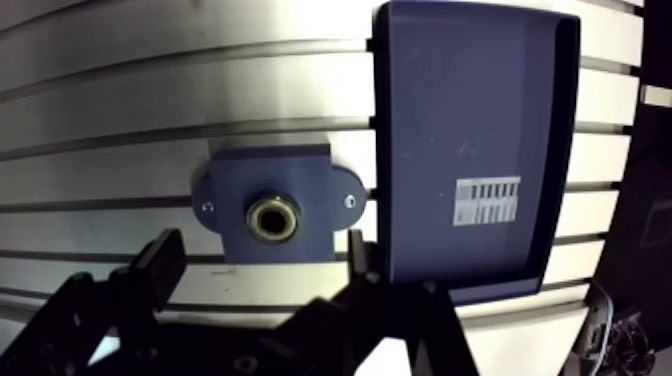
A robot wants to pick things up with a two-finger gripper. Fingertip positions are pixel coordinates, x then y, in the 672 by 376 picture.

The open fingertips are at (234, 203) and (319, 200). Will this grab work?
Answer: No

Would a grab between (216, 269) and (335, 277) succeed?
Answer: No

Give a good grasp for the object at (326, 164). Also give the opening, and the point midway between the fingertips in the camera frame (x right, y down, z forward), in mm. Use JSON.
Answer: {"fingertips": [[211, 203], [344, 201]], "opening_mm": 90, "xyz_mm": [-37, 3, 252]}

